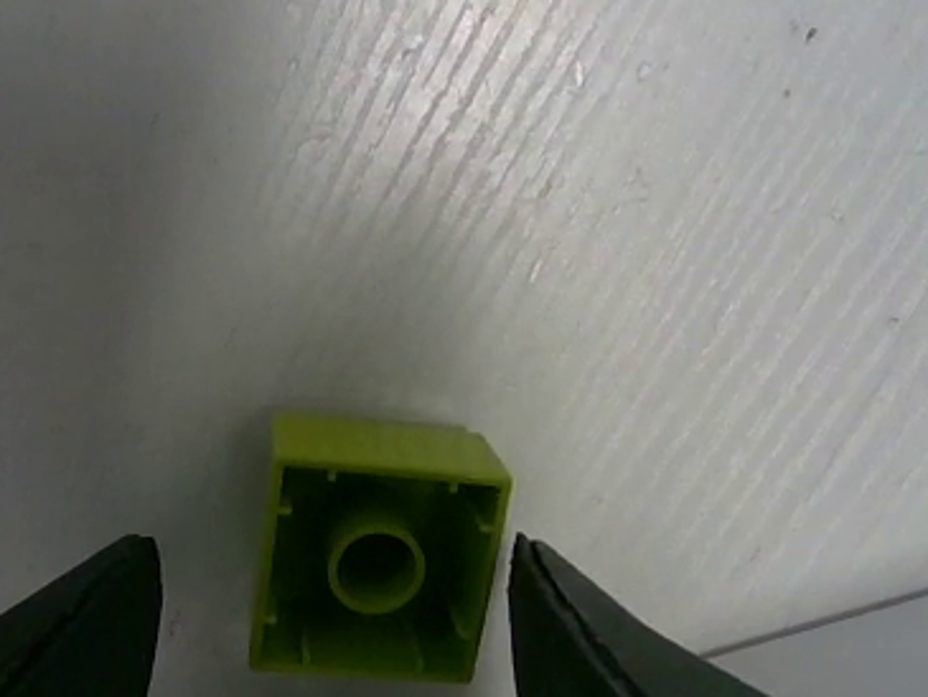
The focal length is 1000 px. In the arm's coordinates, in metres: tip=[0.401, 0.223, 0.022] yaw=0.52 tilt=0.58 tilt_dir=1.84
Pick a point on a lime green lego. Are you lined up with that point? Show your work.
Lime green lego: pixel (387, 510)
Spot straight below the gripper: (332, 558)
Error right in the image ≈ 0.006 m
Error up in the image ≈ 0.013 m
Image right, in the arm's axes = (cos(yaw), sin(yaw)) = (cos(0.52), sin(0.52)) = (0.868, 0.497)
Image up, in the arm's axes = (-sin(yaw), cos(yaw)) = (-0.497, 0.868)
Move = error right × image right + error up × image up = 0.006 × (0.868, 0.497) + 0.013 × (-0.497, 0.868) = (-0.001, 0.014) m
Goal = tip + move = (0.401, 0.223) + (-0.001, 0.014) = (0.400, 0.237) m
Distance to move = √((-0.001)² + 0.014²) = 0.014 m
Lined up (within 0.02 m)? 0.014 < 0.02, so yes
